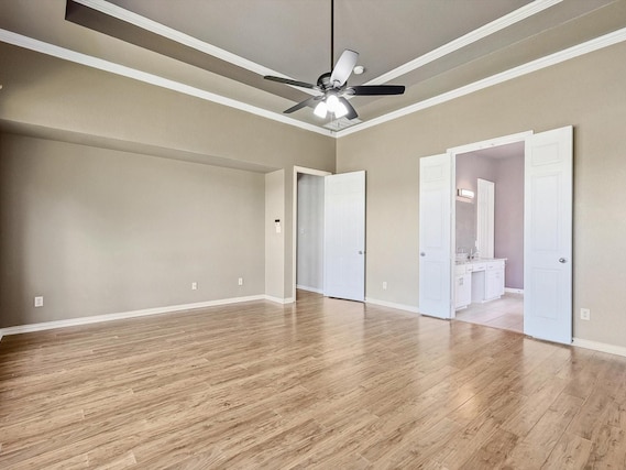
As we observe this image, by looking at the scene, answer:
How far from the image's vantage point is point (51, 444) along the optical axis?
1862 millimetres

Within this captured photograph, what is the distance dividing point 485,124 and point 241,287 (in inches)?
186

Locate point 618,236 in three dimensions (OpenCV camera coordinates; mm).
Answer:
(3270, 11, 3568)

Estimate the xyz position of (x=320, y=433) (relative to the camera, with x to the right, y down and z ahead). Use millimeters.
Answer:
(45, 1274, 2053)

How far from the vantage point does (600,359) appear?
340 cm

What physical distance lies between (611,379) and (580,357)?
0.54 metres

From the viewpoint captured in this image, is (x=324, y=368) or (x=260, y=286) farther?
(x=260, y=286)

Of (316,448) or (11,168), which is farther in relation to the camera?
(11,168)

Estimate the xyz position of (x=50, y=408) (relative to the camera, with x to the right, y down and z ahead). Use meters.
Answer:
(-1.91, 1.26, 2.23)

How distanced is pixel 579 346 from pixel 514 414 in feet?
7.02

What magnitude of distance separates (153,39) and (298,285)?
5.67 m

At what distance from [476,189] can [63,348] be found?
783cm

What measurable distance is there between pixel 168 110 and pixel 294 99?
188cm

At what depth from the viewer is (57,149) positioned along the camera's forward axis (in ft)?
13.3

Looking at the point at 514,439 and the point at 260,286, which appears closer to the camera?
the point at 514,439

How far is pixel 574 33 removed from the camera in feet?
11.5

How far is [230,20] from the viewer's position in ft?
10.6

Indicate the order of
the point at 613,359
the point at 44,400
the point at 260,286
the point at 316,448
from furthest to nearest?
the point at 260,286 → the point at 613,359 → the point at 44,400 → the point at 316,448

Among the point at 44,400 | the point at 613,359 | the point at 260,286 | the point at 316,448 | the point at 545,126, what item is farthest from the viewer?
the point at 260,286

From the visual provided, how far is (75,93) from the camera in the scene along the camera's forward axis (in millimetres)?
3642

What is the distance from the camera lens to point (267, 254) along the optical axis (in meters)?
6.18

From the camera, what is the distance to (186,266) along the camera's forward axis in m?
5.22

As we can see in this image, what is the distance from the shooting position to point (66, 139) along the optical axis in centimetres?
397
